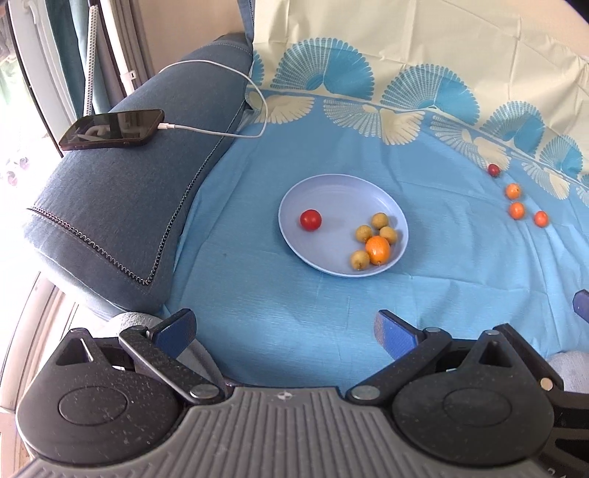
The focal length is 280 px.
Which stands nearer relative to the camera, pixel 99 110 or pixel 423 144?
pixel 423 144

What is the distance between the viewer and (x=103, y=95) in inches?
23.41

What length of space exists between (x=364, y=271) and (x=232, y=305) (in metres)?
0.17

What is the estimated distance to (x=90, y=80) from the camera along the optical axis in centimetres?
46.2

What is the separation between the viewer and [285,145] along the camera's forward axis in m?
0.52

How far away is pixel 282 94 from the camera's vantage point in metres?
0.61

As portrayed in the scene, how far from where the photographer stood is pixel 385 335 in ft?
0.41

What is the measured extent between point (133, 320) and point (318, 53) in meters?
0.66

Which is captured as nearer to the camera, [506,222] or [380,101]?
[506,222]

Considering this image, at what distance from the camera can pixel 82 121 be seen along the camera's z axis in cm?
29.0

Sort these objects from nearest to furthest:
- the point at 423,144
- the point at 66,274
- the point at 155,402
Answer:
the point at 155,402, the point at 66,274, the point at 423,144

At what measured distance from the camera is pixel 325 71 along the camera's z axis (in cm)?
56.7

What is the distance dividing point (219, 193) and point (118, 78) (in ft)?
2.02

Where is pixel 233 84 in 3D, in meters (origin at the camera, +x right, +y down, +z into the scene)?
(-0.111, -0.336, 0.491)

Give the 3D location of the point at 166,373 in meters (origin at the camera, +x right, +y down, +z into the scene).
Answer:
(-0.033, 0.035, 0.065)

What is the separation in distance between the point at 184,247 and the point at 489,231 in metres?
0.52

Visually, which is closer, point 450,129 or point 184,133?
point 184,133

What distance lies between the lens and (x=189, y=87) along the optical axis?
0.40 meters

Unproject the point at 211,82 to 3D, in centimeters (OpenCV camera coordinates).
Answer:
(-14.1, -30.9, 43.6)

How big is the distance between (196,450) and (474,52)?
820 millimetres

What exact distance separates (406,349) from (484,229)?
43.7 centimetres

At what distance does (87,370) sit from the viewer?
0.181 ft

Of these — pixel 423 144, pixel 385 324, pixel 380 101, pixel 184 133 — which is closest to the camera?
pixel 385 324
